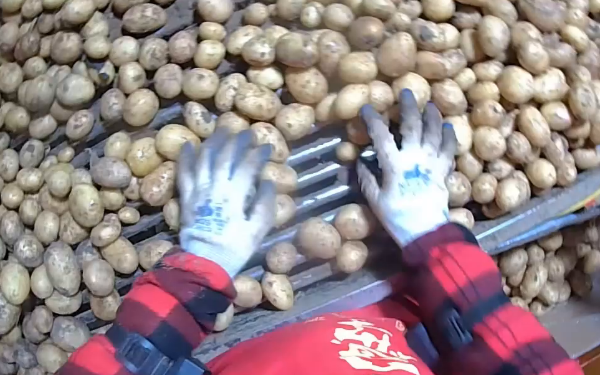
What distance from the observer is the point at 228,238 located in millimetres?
387

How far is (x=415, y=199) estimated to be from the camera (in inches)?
16.02

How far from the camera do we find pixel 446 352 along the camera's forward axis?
345 millimetres

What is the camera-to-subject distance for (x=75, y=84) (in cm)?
45.1

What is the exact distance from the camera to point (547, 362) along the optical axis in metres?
0.259

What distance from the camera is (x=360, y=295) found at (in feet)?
1.492

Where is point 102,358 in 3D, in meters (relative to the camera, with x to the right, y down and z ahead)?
(-0.191, 0.157, 0.303)

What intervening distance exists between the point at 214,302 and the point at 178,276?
44 millimetres

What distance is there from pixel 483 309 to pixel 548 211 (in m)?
0.239

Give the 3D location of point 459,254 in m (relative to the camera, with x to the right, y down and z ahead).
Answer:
(0.159, 0.065, 0.356)

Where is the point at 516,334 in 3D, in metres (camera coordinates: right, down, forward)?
(0.198, 0.133, 0.293)

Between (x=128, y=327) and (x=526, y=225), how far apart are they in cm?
50.7

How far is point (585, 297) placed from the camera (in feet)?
2.123

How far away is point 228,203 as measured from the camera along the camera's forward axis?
388 millimetres

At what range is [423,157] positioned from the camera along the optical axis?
41.9 centimetres
